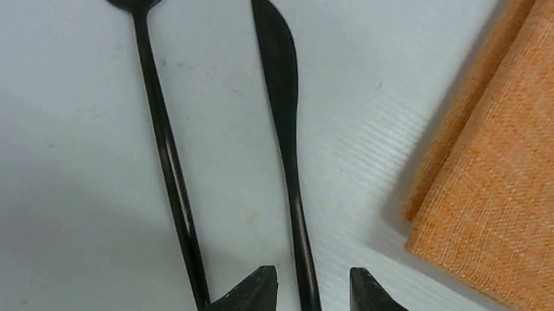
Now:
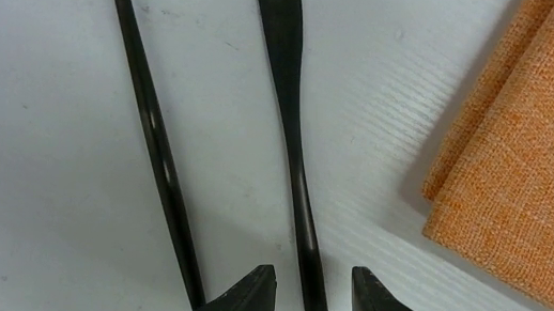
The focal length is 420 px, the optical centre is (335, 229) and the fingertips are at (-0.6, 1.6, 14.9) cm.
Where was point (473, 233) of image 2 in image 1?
[446, 247]
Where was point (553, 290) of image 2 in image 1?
[513, 293]
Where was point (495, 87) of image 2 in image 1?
[458, 127]
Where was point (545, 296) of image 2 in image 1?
[507, 298]
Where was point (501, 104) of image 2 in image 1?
[463, 141]
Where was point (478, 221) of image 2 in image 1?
[450, 237]
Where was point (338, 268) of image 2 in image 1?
[331, 283]
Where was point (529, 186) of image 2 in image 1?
[489, 207]
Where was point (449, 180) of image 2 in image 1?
[425, 203]
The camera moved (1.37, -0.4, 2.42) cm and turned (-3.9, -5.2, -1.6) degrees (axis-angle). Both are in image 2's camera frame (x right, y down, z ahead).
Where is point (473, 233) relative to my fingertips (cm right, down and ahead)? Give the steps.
Match in image 1: (446, 247)
Lens distortion: small
Corrected for the turn = (446, 247) rotated by (3.9, 5.2, 1.6) degrees = (488, 222)
Disparity in x = 488 - 473 = 15 px
Pixels from centre = 488 - 335 = 153 px
Depth = (focal length * move right - pixels from centre * move ahead) / disparity = (420 * 1.37 - 153 * 2.42) / 15 = (575.4 - 370.26) / 15 = 205.14 / 15 = 13.7 cm
Right of the camera = (x - centre x) * depth / focal length = (473 - 335) * 13.7 / 420 = 4.5 cm
Down from the camera = (y - centre y) * depth / focal length = (233 - 229) * 13.7 / 420 = 0.1 cm
From the fingertips = (right, down, depth) - fingertips = (4.5, 0.1, 13.7) - (-0.6, 1.6, 14.9) = (5.1, -1.5, -1.2) cm
Between the fingers? no
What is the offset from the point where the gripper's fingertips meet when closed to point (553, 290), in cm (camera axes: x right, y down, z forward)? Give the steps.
Match in image 1: (513, 293)
Lens distortion: small
Corrected for the turn = (513, 293) rotated by (3.9, 5.2, 1.6) degrees = (557, 272)
Disparity in y = 272 - 290 = -18 px
Pixels from centre = 272 - 229 = 43 px
Depth = (focal length * move down - pixels from centre * move ahead) / disparity = (420 * (-0.4) - 43 * 2.42) / (-18) = (-168 - 104.06) / (-18) = -272.06 / (-18) = 15.1 cm
Right of the camera = (x - centre x) * depth / focal length = (553 - 335) * 15.1 / 420 = 7.8 cm
Down from the camera = (y - centre y) * depth / focal length = (290 - 229) * 15.1 / 420 = 2.2 cm
From the fingertips = (right, down, depth) - fingertips = (7.8, 2.2, 15.1) - (-0.6, 1.6, 14.9) = (8.4, 0.6, 0.2) cm
Between the fingers? no
